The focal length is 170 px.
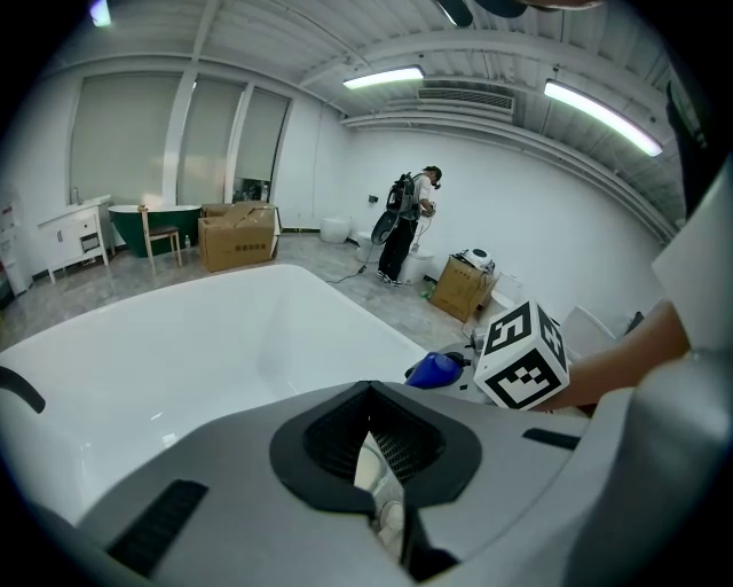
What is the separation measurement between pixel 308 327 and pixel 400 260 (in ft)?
5.894

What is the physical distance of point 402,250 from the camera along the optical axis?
216.7 centimetres

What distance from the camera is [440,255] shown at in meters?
2.834

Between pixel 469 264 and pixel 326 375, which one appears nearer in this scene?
pixel 326 375

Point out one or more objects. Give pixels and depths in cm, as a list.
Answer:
- cap [435, 369]: 19.0 cm

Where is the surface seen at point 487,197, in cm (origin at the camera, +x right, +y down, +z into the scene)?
(185.2, -148.2, 213.9)

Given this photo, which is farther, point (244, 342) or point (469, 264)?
point (469, 264)

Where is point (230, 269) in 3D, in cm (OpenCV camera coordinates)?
(-150.9, -26.9, 162.6)

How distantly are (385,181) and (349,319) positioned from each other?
336.8 cm

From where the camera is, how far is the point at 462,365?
194mm

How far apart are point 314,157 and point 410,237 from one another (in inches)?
108.94

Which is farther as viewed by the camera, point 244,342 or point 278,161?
point 278,161

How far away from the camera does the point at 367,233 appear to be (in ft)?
9.562

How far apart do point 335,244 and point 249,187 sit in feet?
6.517

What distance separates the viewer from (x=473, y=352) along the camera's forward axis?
0.621 feet

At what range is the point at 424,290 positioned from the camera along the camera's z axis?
2.598m

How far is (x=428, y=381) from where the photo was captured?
0.192 metres

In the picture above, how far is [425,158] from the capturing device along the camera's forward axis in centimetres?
248.1
